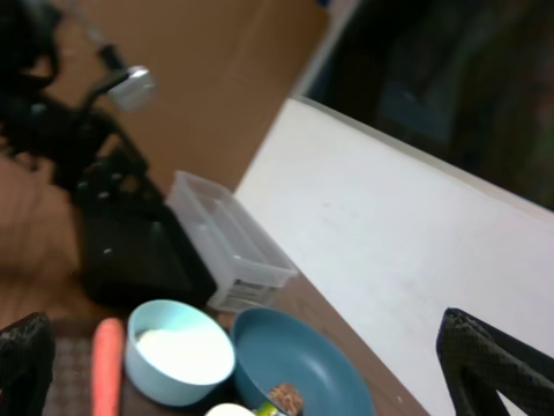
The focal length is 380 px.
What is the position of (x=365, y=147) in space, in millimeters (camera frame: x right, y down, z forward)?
(200, -139, 876)

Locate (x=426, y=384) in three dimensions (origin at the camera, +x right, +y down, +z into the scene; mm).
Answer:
(249, 295, 646)

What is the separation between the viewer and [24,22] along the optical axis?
0.27 m

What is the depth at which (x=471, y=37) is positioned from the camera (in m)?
0.85

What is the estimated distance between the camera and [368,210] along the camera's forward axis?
819 millimetres

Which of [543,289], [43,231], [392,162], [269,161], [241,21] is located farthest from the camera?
[269,161]

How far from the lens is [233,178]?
1168 millimetres

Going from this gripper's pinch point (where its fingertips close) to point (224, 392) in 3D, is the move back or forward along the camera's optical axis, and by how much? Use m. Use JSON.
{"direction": "forward", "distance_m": 0.322}

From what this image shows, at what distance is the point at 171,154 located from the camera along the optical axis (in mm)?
1020

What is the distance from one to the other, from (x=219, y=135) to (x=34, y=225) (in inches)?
25.25

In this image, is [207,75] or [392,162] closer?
[392,162]

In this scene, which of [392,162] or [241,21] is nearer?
[392,162]

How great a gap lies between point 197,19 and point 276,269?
662 mm

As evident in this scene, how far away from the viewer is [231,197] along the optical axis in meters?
0.80

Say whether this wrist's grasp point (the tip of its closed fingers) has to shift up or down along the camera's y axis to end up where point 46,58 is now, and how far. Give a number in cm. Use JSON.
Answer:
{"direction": "up", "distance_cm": 16.4}

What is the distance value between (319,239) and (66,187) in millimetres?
649

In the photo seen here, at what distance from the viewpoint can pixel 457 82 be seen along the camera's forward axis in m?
0.84

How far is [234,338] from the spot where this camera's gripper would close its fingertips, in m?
0.41

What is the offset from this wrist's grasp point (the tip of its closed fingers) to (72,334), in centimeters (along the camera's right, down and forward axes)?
(-20.5, 9.7, 27.6)

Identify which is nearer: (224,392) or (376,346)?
(224,392)

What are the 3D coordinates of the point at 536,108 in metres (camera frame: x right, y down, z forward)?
(0.477, -0.185, 0.725)

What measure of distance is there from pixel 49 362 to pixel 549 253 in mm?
677

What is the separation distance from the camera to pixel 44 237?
1.593ft

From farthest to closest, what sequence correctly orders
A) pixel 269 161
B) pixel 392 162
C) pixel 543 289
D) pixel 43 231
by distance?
pixel 269 161
pixel 392 162
pixel 543 289
pixel 43 231

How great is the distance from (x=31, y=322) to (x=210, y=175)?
1.05 meters

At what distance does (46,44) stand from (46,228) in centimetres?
30.0

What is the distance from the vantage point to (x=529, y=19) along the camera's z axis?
78.0cm
